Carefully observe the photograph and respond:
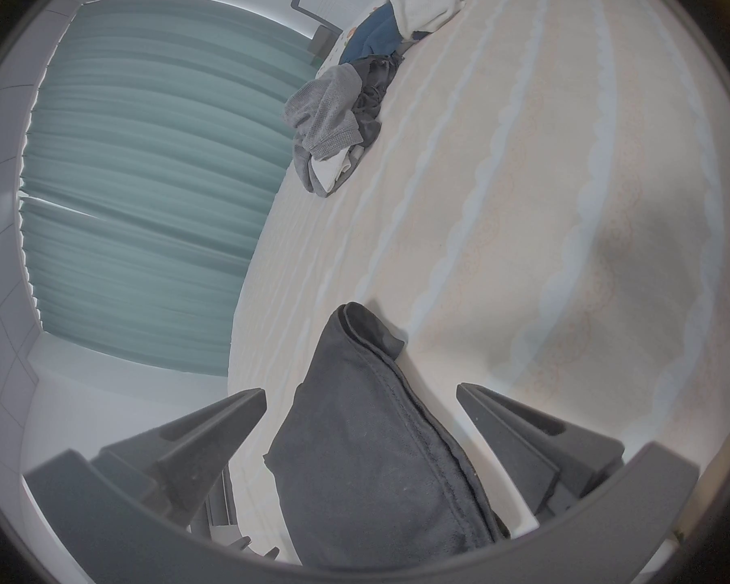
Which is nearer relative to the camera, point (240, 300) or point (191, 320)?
point (240, 300)

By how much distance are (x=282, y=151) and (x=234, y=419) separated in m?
1.63

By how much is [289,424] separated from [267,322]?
32.5 cm

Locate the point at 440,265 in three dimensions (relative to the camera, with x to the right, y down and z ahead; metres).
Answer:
(0.056, -0.019, 0.151)

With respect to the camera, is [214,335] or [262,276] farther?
[214,335]

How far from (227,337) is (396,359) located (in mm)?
2294

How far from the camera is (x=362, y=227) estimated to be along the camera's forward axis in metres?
0.24

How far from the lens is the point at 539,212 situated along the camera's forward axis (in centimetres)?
9.8

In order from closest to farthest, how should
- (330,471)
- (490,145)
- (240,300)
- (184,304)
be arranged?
(490,145) → (330,471) → (240,300) → (184,304)

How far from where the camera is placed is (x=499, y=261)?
0.381 ft

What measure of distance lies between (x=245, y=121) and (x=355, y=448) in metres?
1.68

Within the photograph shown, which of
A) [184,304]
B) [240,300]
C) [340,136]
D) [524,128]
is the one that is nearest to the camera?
[524,128]

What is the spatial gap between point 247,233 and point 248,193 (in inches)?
12.02

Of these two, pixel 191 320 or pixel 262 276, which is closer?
pixel 262 276

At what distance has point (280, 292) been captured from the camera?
0.47 m

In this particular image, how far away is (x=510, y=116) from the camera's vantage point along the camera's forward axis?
11.3 centimetres

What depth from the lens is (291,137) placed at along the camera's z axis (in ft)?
3.90

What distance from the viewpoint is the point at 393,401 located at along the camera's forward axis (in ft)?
0.45

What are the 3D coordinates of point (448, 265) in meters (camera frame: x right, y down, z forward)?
(0.060, -0.019, 0.145)

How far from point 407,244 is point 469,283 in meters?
0.07

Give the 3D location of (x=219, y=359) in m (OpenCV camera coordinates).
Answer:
(-1.631, 0.777, 2.005)

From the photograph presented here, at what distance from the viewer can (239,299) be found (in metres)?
1.27

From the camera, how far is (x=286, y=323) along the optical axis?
1.283 feet
